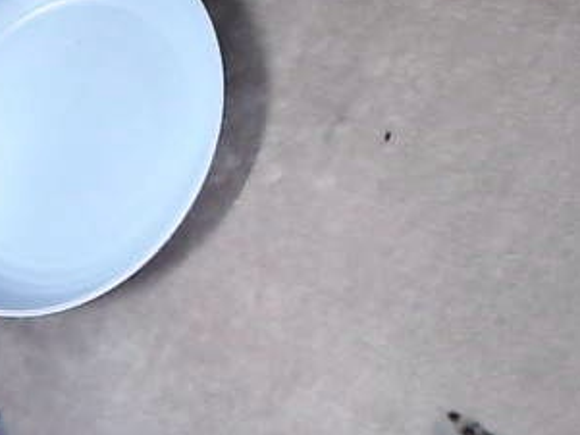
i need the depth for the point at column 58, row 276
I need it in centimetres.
43 cm.
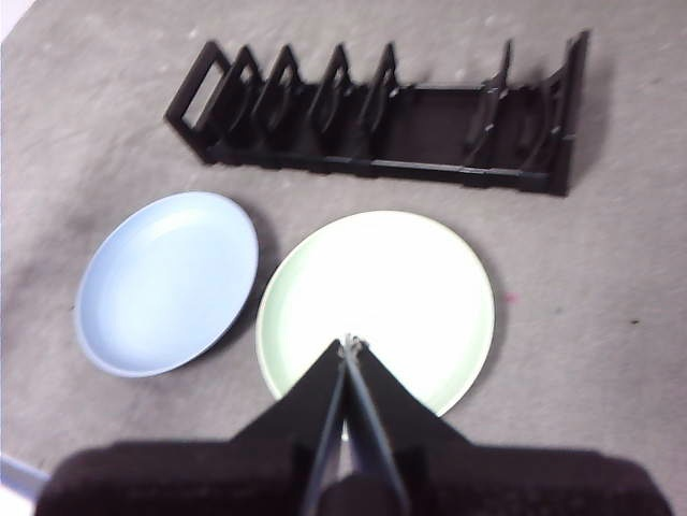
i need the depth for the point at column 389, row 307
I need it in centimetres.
43 cm.
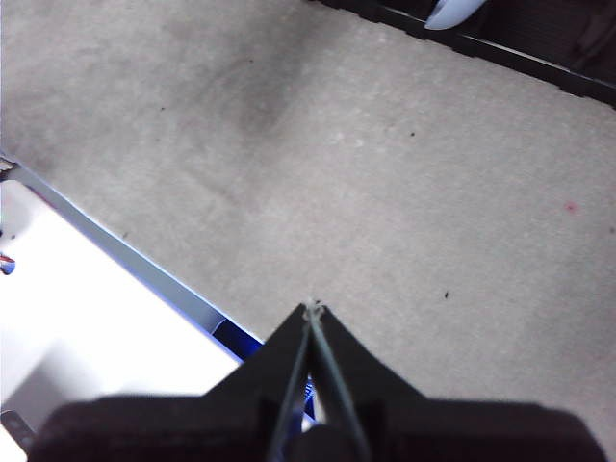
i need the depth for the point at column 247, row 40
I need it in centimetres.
53 cm.
